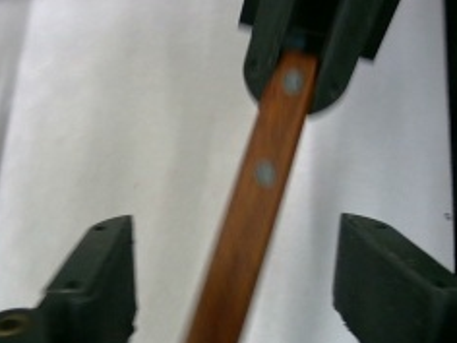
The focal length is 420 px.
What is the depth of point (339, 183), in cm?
18.7
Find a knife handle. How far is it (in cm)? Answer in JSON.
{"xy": [246, 225], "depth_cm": 11.3}
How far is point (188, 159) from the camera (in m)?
0.203
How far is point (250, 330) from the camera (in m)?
0.180
